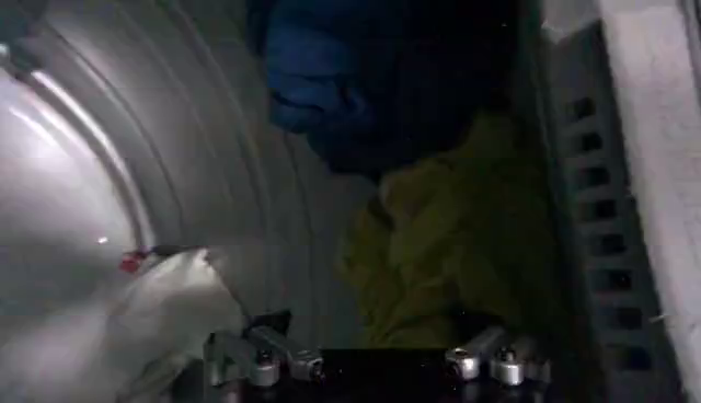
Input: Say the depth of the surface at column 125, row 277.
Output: The z-distance from the camera to the surface at column 125, row 277 is 338 millimetres.
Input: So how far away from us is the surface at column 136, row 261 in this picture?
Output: The depth of the surface at column 136, row 261 is 339 millimetres.
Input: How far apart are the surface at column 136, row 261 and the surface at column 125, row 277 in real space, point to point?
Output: From the surface at column 136, row 261 to the surface at column 125, row 277 it is 18 millimetres.
